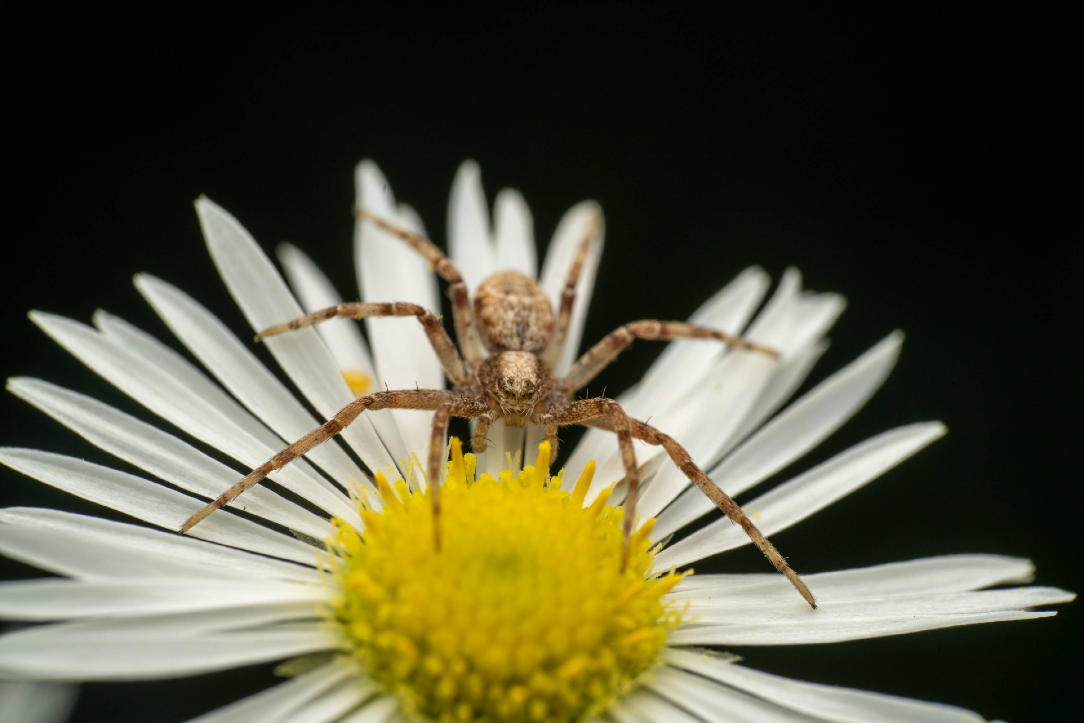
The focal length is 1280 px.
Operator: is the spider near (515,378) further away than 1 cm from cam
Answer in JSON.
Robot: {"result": true}
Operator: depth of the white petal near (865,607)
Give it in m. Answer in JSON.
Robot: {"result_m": 0.021}
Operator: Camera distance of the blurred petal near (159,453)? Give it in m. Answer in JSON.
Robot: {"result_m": 0.021}
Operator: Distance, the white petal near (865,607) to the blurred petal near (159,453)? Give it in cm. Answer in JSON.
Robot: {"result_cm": 1.2}
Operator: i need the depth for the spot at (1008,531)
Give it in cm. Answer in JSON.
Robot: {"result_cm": 2.7}
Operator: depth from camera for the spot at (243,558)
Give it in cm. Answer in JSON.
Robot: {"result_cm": 2.0}
